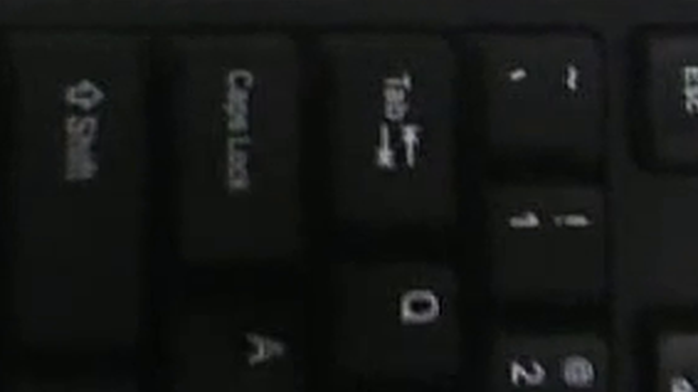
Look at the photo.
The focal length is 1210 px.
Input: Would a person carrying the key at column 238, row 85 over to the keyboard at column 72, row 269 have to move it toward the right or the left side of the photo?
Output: Left.
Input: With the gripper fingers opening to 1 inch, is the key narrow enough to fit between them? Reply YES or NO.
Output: YES.
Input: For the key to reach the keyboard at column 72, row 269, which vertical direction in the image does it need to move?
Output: Down.
